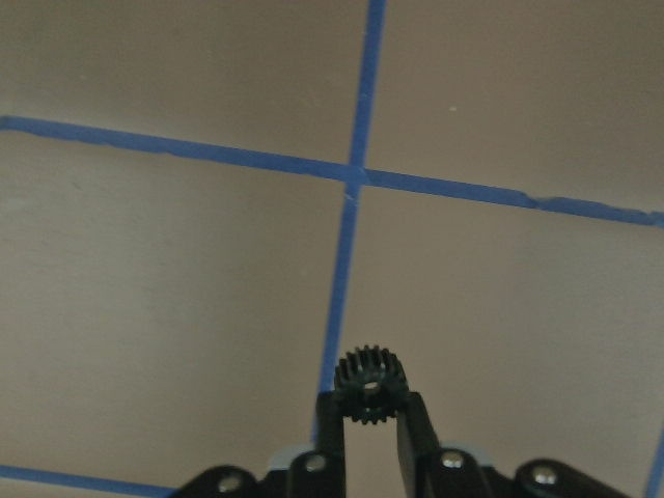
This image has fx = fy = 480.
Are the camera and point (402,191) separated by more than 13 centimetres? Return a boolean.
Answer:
True
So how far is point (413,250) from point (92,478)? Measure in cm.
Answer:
Approx. 27.8 centimetres
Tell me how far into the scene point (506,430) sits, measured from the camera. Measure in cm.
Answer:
Approx. 33.3 centimetres
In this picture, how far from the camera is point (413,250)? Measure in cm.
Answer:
Approx. 30.9 centimetres
